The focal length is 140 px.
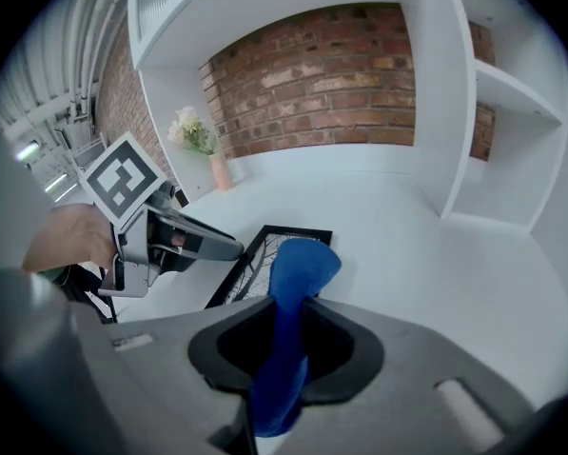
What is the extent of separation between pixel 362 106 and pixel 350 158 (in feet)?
0.59

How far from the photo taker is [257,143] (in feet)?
1.80

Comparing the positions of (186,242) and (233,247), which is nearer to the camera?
(186,242)

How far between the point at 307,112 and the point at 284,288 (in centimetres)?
53.2

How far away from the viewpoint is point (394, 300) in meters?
0.11

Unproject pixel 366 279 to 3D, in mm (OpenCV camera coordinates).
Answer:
(92, 58, 141)

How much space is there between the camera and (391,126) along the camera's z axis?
12.58 inches

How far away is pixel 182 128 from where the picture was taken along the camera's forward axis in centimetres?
28.9

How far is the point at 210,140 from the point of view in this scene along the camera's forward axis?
1.241 feet

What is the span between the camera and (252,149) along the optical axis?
581 millimetres

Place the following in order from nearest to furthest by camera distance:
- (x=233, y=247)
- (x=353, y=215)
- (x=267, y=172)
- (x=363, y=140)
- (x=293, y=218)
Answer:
1. (x=233, y=247)
2. (x=353, y=215)
3. (x=293, y=218)
4. (x=363, y=140)
5. (x=267, y=172)

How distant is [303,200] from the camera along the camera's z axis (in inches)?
12.07

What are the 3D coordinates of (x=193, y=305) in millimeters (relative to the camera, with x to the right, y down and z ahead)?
(-118, 101, 158)

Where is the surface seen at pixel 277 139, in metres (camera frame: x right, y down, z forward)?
(-0.028, -0.344, 0.508)

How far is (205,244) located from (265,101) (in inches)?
21.78

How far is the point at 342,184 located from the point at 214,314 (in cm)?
35.7

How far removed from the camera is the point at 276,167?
499 millimetres

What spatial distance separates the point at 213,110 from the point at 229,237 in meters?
0.67

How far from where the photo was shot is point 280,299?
101 mm

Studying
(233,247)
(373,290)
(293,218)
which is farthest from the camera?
(293,218)

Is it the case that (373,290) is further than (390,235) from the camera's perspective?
No

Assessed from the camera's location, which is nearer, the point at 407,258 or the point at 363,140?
the point at 407,258

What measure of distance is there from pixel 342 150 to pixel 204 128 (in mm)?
412
